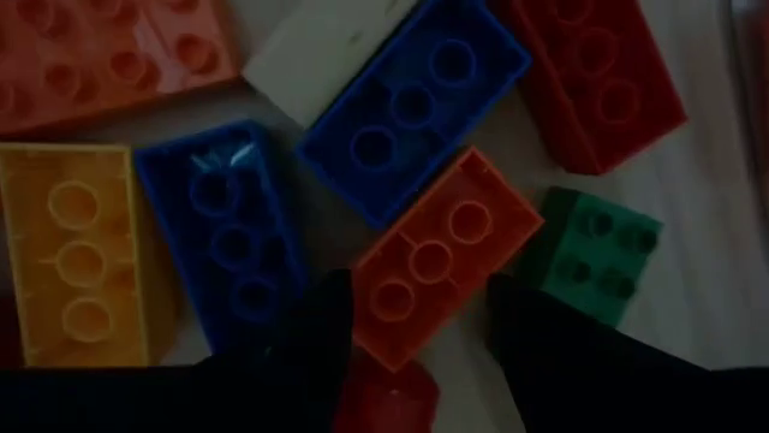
1. If this shot were displayed unmirrored, unlike a selfie preview, is the green brick at pixel (589, 251) on the right or left of the blue block at pixel (452, 60)?
right
2. For an observer opposite the camera and looking at it, does the blue block at pixel (452, 60) appear to the left of the green brick at pixel (589, 251)?
no
